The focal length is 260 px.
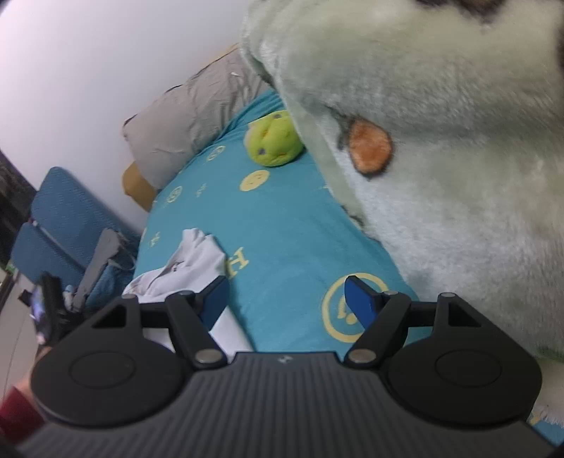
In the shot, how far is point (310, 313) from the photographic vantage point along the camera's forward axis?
0.881 ft

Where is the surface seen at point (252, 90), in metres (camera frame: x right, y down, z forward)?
(-0.122, -0.469, 0.870)

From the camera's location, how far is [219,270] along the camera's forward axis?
37.9cm

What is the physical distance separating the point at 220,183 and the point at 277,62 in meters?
0.52

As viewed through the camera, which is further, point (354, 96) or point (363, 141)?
point (363, 141)

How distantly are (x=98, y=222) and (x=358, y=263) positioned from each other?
1.31 m

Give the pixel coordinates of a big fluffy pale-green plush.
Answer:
(440, 148)

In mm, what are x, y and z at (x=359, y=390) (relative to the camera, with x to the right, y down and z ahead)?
(15, 36, 44)

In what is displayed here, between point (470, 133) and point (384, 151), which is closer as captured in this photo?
point (470, 133)

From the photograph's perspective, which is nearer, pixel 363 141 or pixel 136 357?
pixel 136 357

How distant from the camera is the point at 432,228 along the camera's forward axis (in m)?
0.12

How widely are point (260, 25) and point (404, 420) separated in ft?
0.75

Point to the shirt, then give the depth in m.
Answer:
(190,260), 0.435 m

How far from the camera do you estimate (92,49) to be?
740 millimetres

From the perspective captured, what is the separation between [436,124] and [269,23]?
13.9cm

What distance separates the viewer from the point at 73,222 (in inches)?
40.24

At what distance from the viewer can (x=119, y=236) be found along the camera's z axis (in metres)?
1.03

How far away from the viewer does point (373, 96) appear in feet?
0.35

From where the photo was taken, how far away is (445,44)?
62 mm
